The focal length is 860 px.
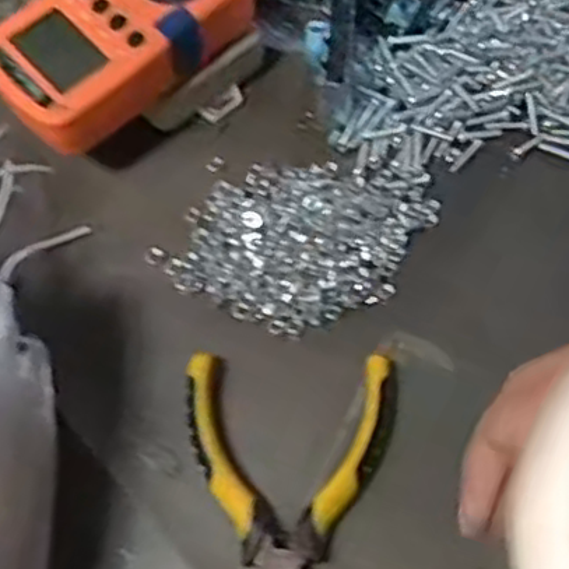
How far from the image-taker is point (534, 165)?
44.8cm

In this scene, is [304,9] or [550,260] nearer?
[550,260]

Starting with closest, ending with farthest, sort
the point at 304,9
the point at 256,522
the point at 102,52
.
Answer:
the point at 256,522, the point at 102,52, the point at 304,9

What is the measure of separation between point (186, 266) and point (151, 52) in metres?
0.104

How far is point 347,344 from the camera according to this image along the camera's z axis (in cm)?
41.7

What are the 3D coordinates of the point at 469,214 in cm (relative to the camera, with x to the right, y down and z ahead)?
(9.6, -3.6, 44.1)

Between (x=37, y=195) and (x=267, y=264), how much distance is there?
12.7 cm

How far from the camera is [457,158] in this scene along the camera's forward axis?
451 millimetres

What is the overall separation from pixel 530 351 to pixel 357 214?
11.1 centimetres

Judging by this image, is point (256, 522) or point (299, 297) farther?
point (299, 297)

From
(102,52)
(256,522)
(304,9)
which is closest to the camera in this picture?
(256,522)

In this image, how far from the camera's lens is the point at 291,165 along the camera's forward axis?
45.9 centimetres

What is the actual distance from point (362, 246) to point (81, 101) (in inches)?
5.85

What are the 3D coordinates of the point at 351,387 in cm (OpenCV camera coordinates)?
(3.2, 5.0, 41.0)

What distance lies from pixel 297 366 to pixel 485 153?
0.153m

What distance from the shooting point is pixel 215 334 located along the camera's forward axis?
424 millimetres

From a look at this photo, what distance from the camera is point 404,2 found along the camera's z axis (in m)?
0.485

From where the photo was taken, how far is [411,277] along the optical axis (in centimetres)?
42.6

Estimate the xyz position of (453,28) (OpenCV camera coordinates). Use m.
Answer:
(0.095, -0.143, 0.477)

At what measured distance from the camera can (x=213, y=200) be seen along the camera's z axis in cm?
45.3

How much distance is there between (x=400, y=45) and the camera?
1.573 ft

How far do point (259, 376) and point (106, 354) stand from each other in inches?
2.94

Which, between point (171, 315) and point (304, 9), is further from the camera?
point (304, 9)
